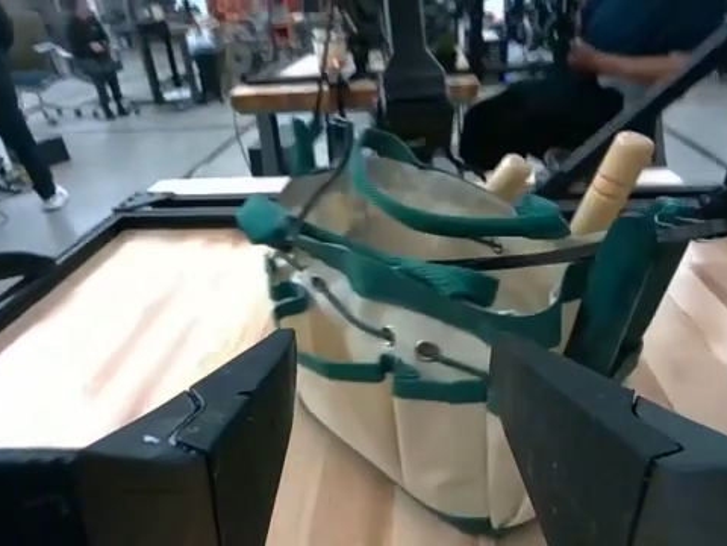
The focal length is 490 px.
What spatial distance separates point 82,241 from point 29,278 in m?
0.086

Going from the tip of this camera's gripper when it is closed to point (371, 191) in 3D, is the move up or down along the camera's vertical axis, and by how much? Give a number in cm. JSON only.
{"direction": "up", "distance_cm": 6.1}

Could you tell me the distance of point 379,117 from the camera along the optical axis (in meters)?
0.518

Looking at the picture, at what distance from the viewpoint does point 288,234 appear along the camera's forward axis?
253 mm

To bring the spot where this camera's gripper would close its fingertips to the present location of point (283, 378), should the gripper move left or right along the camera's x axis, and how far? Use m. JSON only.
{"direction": "left", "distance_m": 0.023}

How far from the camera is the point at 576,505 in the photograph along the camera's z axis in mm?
74

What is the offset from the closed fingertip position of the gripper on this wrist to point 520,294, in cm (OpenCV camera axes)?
(5.2, -1.1, 8.1)

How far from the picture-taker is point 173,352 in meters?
0.402

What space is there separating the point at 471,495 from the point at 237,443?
7.75 inches

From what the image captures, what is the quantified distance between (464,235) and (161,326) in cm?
32.4

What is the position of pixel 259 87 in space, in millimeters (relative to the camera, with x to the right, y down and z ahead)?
(-340, -606, 1598)

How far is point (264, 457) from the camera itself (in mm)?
76

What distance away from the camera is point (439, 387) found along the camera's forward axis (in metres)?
0.211

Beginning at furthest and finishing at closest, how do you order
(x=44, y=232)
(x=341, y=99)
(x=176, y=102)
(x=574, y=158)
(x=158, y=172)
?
(x=176, y=102)
(x=158, y=172)
(x=44, y=232)
(x=341, y=99)
(x=574, y=158)

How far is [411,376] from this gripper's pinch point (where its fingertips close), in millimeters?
109

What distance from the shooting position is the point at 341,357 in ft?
0.798

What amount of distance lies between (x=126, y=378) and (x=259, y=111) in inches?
52.34

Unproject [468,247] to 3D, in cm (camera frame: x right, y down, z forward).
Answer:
(4.6, -1.1, 21.4)

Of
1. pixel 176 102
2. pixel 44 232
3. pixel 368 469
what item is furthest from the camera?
pixel 176 102

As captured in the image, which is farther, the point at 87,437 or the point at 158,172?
the point at 158,172

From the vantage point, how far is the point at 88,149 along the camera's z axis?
4176mm

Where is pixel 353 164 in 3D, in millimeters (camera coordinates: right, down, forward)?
(-5, -58, 263)

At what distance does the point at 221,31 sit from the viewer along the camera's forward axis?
15.695ft

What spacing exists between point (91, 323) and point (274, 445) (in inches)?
17.13

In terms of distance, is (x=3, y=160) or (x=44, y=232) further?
(x=3, y=160)

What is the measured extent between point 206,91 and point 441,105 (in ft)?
17.018

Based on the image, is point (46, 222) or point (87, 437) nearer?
point (87, 437)
